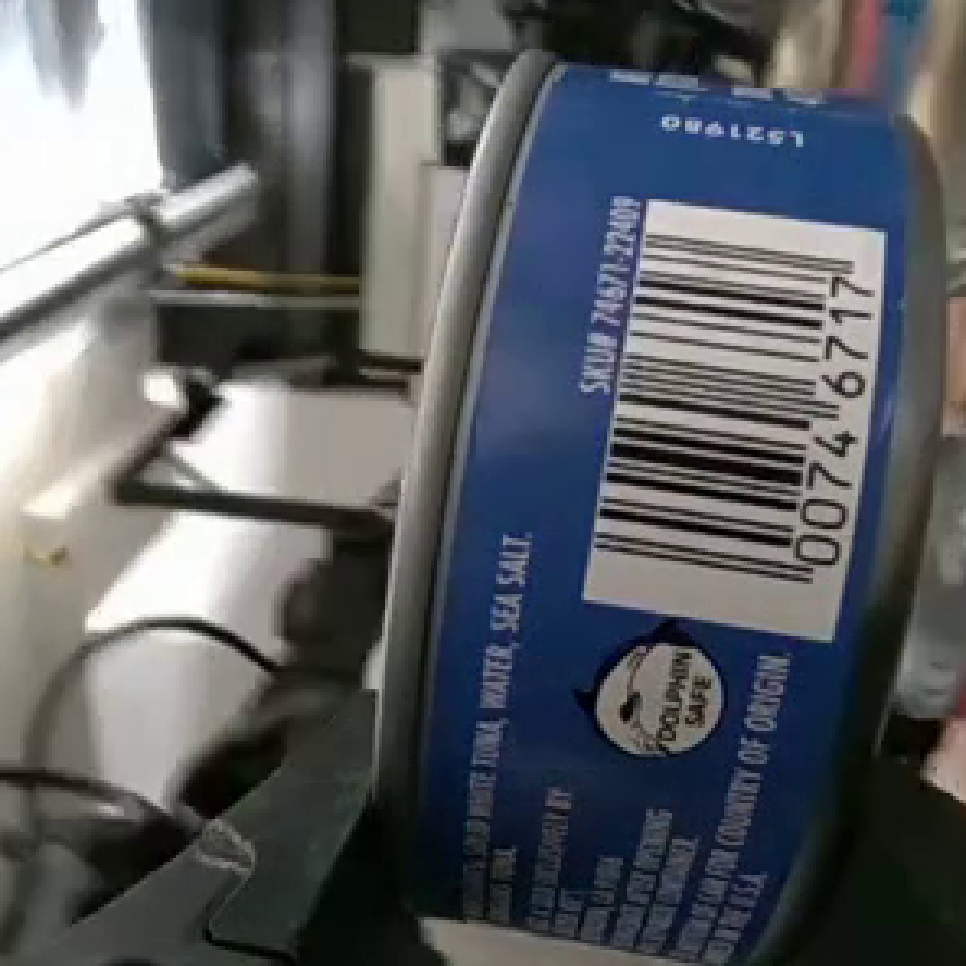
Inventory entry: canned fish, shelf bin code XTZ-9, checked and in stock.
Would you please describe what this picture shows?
A round tin of tuna with a blue label, a barcode and a dolphin-safe logo is seen close up on its side, with dark gripper parts at the lower edge and a blurry, cluttered background.
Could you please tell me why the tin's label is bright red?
The tin's label is actually blue, not red.
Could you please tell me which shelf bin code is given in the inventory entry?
The shelf bin code is XTZ-9.
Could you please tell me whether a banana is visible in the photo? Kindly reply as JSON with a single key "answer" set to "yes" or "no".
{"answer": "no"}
From this photo, how wide is the blue-labelled tin seen at 670,543?
Maybe 36 mm.
Let me know the length of the blue-labelled tin seen at 670,543.
I'd put the blue-labelled tin seen at 670,543 at 68 mm.
how far away is the blue-labelled tin seen at 670,543 from the camera in this shot
Maybe 73 mm.
